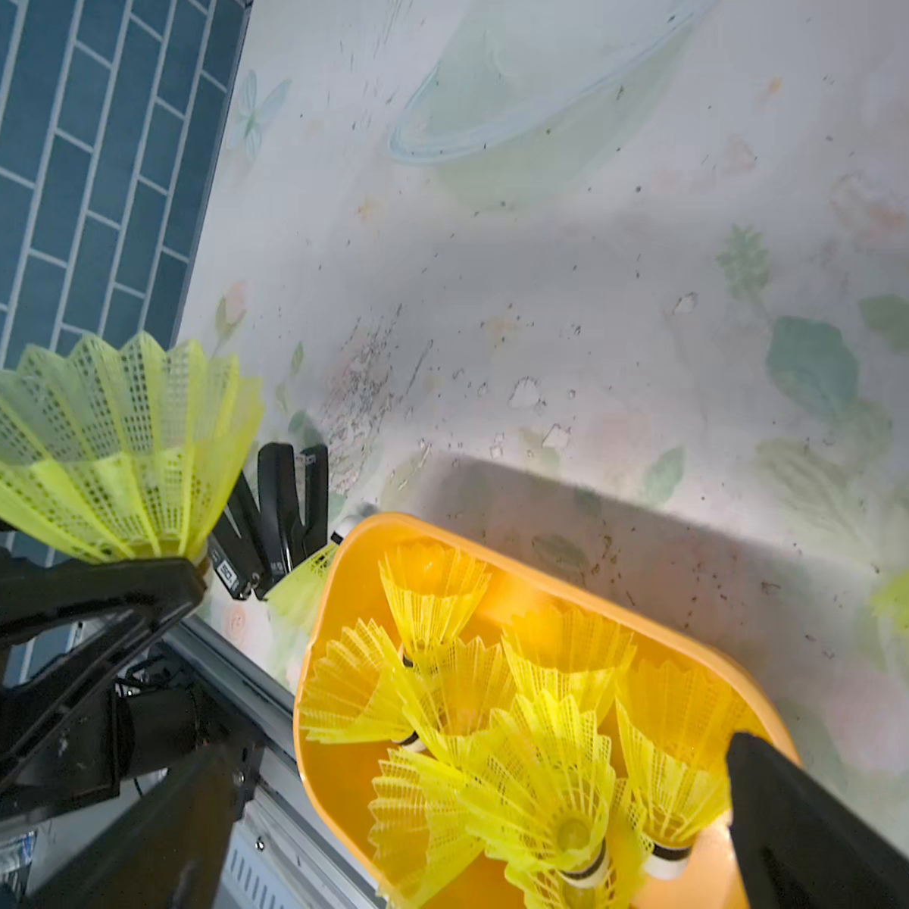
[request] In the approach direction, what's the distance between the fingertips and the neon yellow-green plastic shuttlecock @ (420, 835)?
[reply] 3.5 in forward.
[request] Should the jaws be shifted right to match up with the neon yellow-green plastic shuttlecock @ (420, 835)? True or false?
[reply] false
